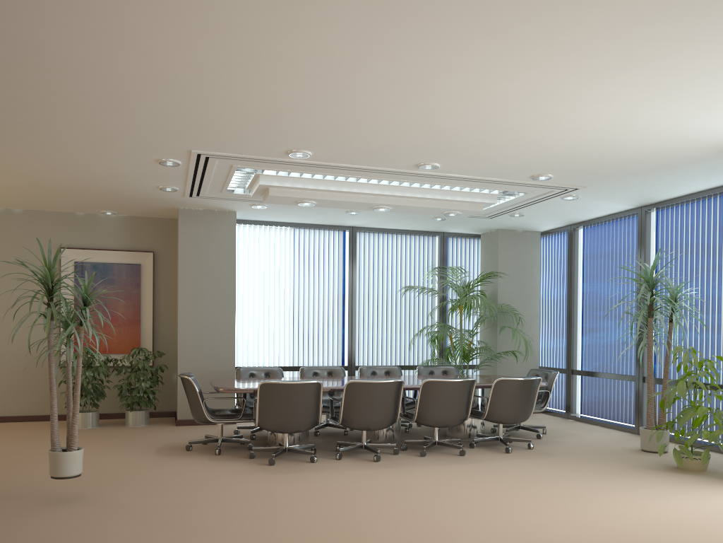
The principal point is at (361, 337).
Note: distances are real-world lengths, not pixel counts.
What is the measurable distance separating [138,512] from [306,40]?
3.43 meters

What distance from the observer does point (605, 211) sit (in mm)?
8664

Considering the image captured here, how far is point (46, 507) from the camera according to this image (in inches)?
185

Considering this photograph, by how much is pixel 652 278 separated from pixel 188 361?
6.03 m

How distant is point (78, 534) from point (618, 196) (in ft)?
22.7

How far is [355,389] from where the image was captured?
636cm

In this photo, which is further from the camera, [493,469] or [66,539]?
[493,469]

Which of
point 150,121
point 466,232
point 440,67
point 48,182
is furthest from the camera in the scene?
point 466,232

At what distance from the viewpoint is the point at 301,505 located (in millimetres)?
4830

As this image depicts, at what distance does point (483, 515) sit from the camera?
4616 millimetres

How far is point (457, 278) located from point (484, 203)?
122 inches

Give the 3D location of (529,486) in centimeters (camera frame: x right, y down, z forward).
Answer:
(148, 131, 547)

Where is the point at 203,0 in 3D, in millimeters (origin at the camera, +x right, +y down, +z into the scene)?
(-810, -1729, 3194)

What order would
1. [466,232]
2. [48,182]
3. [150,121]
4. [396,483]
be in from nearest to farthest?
1. [150,121]
2. [396,483]
3. [48,182]
4. [466,232]

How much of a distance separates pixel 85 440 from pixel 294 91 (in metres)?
5.19

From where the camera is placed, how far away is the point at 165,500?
491cm

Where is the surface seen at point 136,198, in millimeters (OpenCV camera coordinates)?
(-2916, -1807, 8074)

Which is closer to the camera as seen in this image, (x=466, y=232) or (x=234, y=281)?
(x=234, y=281)

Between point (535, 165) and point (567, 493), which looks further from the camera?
point (535, 165)

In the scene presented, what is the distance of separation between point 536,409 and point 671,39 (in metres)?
5.11

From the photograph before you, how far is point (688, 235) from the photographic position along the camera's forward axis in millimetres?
7733

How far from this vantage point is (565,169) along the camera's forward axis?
6.43 metres

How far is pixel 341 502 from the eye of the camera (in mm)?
4923
